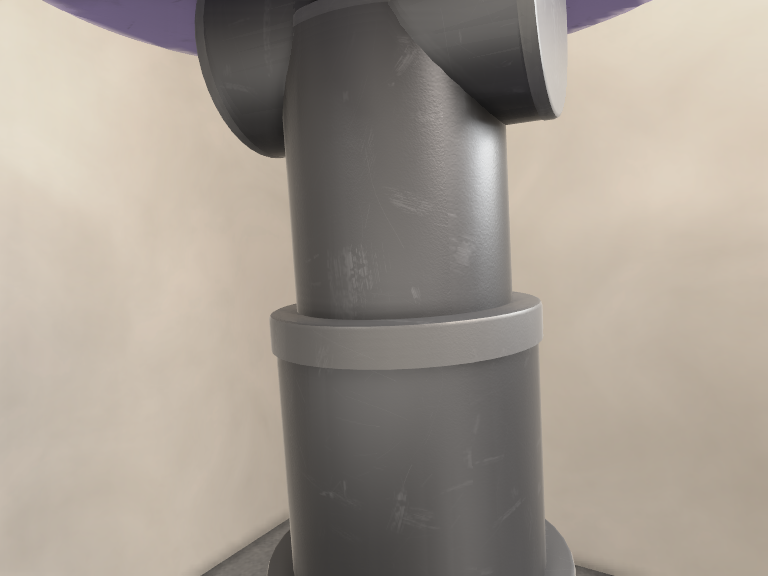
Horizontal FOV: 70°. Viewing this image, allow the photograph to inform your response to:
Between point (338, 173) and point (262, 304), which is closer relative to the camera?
point (338, 173)

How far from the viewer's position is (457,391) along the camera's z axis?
19.7 cm

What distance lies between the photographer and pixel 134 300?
131.4cm

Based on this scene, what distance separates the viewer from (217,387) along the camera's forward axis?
59.79 inches

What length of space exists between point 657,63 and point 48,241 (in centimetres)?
137.0

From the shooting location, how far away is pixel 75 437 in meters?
1.20

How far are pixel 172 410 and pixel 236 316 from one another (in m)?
0.31

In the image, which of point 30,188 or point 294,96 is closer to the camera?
point 294,96

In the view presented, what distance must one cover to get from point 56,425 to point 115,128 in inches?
26.74

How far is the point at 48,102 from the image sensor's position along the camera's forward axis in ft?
3.78

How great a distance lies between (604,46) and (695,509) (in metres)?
1.08

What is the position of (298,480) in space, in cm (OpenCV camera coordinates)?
(-3.5, 7.9, 22.4)

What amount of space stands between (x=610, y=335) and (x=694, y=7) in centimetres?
73.4

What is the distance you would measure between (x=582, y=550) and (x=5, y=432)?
1365mm

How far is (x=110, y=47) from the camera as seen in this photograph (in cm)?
126.4

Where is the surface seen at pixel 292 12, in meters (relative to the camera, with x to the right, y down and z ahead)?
(-0.035, -0.105, 0.209)

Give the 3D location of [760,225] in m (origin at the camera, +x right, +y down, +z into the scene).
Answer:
(0.778, -0.129, 1.128)

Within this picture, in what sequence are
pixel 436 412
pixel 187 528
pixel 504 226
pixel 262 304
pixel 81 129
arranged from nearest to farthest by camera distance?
pixel 436 412 → pixel 504 226 → pixel 81 129 → pixel 187 528 → pixel 262 304

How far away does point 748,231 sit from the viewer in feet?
3.74

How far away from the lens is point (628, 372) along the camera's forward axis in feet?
4.27

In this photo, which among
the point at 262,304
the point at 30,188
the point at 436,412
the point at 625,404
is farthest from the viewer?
the point at 262,304

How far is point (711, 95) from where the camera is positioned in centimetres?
115.1

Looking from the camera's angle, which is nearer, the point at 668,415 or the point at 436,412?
the point at 436,412
